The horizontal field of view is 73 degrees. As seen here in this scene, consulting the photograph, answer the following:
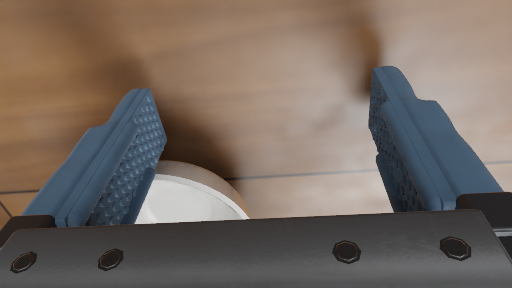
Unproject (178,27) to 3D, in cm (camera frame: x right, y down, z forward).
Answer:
(-3.2, -4.8, 14.2)

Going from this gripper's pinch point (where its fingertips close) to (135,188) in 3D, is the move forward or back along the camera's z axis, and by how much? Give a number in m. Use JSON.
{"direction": "back", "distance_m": 0.023}

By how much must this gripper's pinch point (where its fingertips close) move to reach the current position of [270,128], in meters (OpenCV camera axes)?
(0.005, 0.009, 0.017)

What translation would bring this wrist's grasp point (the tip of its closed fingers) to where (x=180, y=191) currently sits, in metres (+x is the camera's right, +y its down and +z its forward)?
(-0.043, 0.042, 0.036)

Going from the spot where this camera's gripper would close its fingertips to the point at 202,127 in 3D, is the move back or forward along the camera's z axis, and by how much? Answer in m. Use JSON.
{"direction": "forward", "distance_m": 0.018}

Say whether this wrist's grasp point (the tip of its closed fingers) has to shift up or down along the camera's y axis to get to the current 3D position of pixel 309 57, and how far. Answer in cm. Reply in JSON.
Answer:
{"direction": "up", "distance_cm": 2.0}

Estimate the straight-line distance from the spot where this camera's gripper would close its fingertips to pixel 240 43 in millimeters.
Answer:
28

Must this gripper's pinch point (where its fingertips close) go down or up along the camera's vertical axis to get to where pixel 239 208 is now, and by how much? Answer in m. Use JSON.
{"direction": "down", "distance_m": 0.046}

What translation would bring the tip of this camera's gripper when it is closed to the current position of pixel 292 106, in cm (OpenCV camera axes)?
(1.5, -0.1, 0.9)

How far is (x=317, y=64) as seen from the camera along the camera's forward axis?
0.15 metres

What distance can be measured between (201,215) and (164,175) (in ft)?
0.18

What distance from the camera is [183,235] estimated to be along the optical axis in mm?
68

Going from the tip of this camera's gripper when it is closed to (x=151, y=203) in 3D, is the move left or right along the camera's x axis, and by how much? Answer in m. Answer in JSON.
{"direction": "left", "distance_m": 0.061}

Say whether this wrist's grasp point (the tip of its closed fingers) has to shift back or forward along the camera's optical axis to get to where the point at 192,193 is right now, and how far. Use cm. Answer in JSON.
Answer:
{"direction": "forward", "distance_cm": 3.6}

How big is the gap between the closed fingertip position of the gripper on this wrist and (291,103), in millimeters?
16

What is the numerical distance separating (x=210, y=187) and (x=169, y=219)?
6.2cm

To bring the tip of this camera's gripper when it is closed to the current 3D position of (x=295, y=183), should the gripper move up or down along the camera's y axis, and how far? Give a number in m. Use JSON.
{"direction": "down", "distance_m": 0.038}

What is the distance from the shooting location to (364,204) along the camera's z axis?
0.646ft

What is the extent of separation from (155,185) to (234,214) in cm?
4.5

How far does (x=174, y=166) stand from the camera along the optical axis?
0.16m
